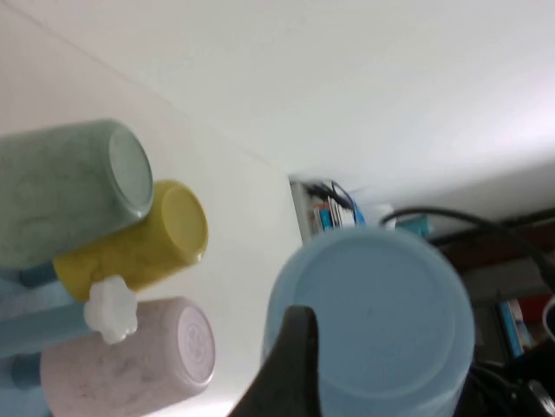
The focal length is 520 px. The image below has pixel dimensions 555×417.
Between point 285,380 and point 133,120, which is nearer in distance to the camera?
point 285,380

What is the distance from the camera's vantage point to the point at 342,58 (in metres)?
0.652

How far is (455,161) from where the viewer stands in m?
1.175

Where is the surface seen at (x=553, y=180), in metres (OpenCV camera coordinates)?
(0.817, -0.103, 1.544)

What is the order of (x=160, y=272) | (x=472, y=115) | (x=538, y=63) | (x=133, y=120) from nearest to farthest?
1. (x=160, y=272)
2. (x=133, y=120)
3. (x=538, y=63)
4. (x=472, y=115)

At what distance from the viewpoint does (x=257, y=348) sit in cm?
75.4

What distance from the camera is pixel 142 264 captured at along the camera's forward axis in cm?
33.0

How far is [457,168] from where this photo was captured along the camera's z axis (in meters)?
1.245

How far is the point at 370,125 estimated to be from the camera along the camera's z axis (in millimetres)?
885

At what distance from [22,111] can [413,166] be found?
0.870 meters

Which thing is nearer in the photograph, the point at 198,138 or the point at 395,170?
the point at 198,138

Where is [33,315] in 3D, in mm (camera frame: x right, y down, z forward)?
(-129, 54, 284)

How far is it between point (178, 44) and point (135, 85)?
10.2 centimetres

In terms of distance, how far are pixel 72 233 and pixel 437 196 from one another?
4.387ft

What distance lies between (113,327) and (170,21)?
367 mm

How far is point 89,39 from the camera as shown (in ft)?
1.766

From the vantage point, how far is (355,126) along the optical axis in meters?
0.879
